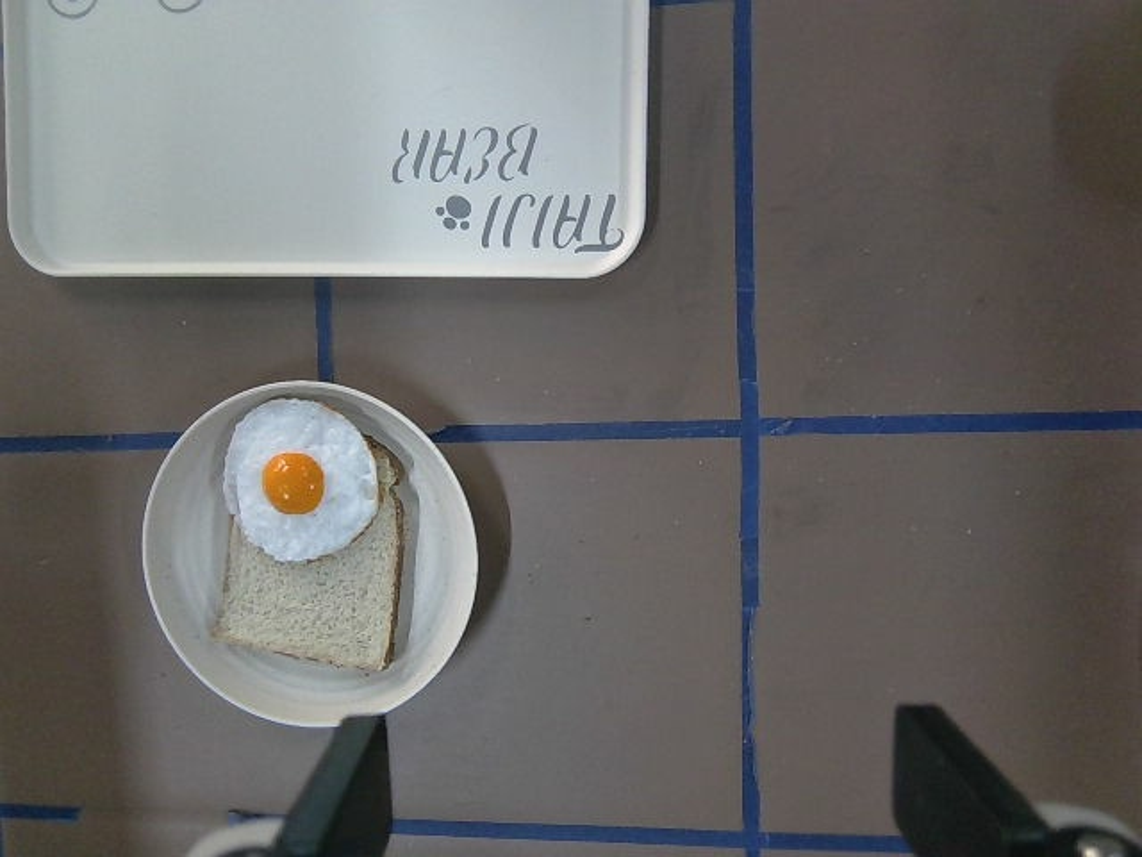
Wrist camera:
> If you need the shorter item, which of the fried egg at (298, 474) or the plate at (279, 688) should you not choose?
The plate
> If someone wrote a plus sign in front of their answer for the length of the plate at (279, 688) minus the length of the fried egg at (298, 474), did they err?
No
